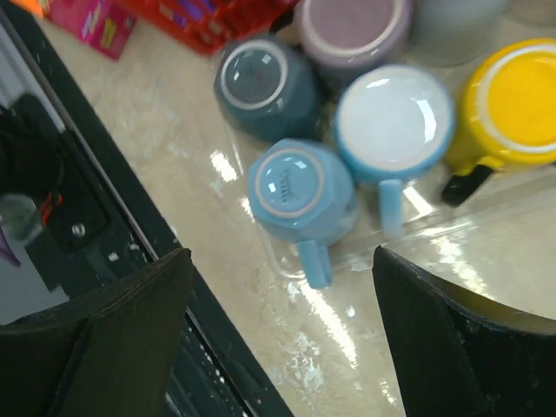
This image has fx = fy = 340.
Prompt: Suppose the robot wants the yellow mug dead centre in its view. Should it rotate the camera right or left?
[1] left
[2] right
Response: [2] right

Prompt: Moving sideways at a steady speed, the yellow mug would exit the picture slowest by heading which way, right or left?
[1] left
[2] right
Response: [1] left

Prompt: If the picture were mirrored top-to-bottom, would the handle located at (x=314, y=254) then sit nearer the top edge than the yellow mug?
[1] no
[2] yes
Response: [2] yes

